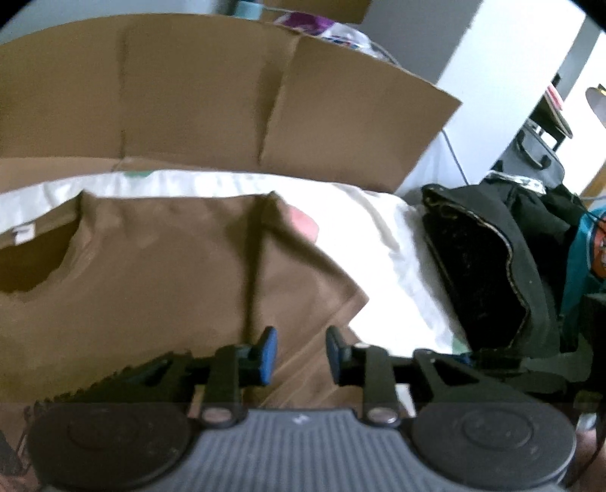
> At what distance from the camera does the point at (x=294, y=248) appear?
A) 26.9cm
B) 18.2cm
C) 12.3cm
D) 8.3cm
A
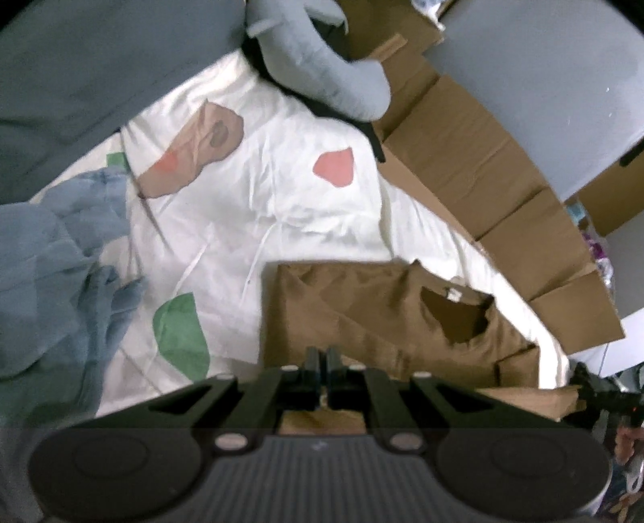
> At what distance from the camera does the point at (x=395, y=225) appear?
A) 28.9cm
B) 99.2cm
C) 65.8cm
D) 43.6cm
D
